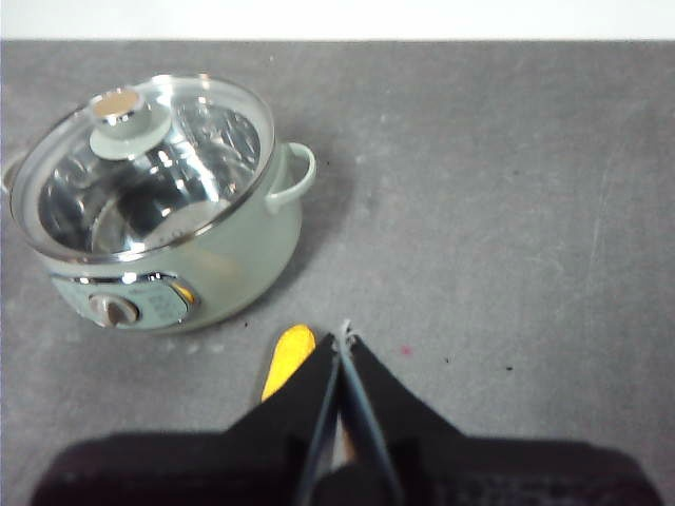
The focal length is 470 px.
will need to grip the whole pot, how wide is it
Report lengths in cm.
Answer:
24.5
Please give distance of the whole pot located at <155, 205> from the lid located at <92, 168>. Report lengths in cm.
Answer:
7.2
